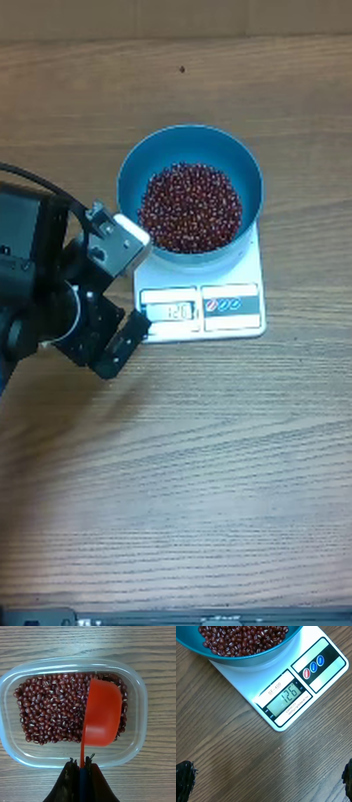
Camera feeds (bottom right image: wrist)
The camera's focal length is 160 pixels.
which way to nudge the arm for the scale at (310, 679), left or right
right
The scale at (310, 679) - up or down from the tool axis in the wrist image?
up
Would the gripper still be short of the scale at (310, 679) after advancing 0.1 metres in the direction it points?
Yes
